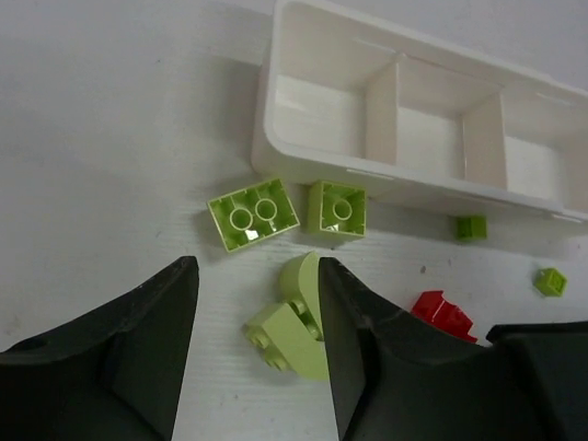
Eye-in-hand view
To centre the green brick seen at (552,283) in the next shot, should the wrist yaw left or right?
right
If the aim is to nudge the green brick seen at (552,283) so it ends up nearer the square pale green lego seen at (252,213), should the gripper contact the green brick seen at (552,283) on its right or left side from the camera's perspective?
right
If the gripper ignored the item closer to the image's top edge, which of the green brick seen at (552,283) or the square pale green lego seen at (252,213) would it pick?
the green brick
